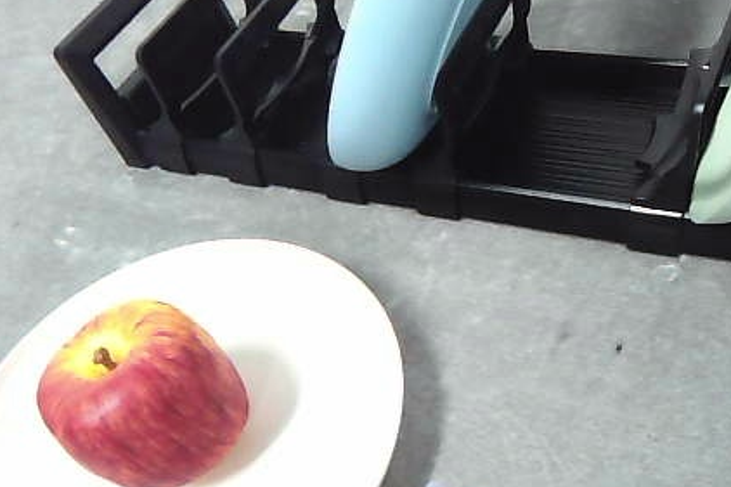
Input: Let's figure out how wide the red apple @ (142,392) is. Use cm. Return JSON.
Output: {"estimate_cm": 7.4}
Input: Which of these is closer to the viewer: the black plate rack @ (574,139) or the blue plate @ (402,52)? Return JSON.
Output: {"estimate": "blue plate"}
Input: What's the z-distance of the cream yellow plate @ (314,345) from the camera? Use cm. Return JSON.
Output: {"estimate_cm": 35.2}
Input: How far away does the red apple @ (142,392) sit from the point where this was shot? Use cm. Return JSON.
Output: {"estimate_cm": 28.1}
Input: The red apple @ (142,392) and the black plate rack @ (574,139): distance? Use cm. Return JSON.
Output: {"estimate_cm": 24.6}
